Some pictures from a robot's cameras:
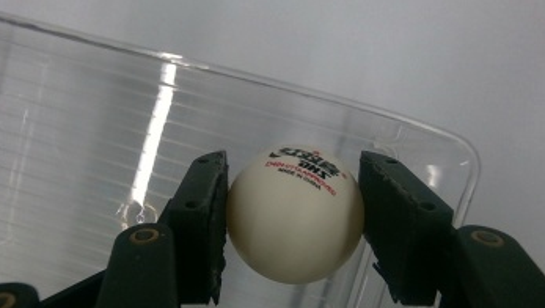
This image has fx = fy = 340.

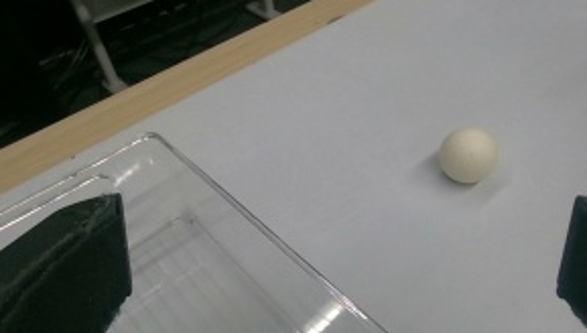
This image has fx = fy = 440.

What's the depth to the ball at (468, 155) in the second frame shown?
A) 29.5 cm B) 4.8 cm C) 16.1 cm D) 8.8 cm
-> A
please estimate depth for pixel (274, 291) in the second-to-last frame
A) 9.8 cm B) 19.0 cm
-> B
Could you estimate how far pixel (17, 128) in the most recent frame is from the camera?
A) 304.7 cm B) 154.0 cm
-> B
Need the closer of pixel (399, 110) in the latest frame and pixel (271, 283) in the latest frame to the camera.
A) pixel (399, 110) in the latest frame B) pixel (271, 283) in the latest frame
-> B
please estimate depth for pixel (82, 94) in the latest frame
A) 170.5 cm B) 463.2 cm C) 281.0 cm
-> A
